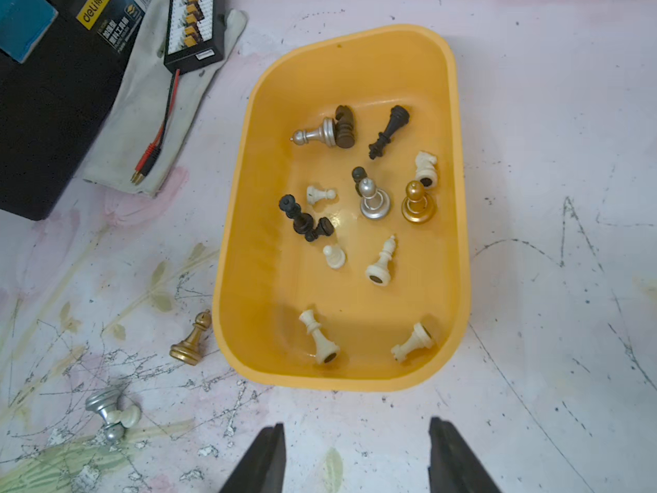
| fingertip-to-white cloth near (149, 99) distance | 44.0 cm |
